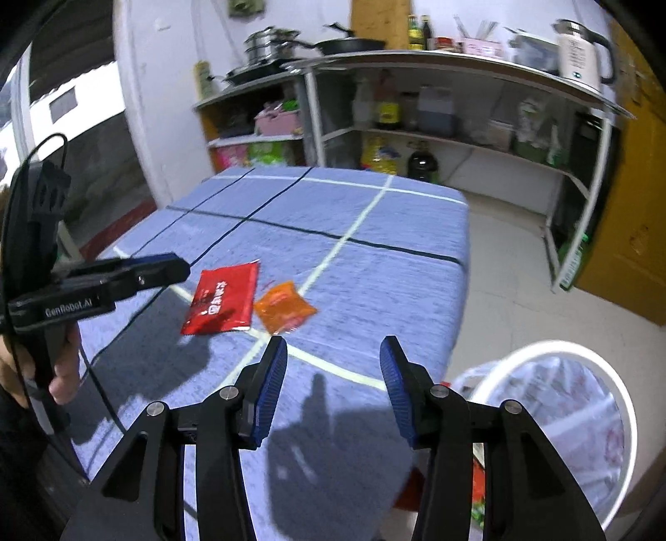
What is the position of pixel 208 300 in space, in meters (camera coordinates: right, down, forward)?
(-0.129, 0.022, 0.247)

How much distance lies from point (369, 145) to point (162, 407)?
50.97 inches

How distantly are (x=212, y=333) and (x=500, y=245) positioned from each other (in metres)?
1.105

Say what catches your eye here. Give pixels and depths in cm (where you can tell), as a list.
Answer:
- red packet [222, 298]: 24.7 cm
- smaller orange packet [283, 307]: 22.3 cm
- white-rimmed bin [624, 399]

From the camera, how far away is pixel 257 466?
0.425 feet

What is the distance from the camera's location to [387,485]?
116 millimetres

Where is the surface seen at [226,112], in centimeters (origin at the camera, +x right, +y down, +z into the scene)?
(-55.9, -88.4, 106.1)

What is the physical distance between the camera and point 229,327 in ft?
0.719

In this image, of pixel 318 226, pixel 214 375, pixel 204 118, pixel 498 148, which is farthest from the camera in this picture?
pixel 204 118

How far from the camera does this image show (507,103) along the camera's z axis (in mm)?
698

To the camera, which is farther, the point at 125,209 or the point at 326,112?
the point at 125,209

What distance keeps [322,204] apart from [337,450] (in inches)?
12.88

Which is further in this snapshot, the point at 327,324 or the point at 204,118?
the point at 204,118

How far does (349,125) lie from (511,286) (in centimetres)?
96.2

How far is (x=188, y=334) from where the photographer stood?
0.708 feet

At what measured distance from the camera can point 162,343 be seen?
0.210 meters

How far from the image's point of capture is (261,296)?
241 mm

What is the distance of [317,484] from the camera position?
0.120 meters
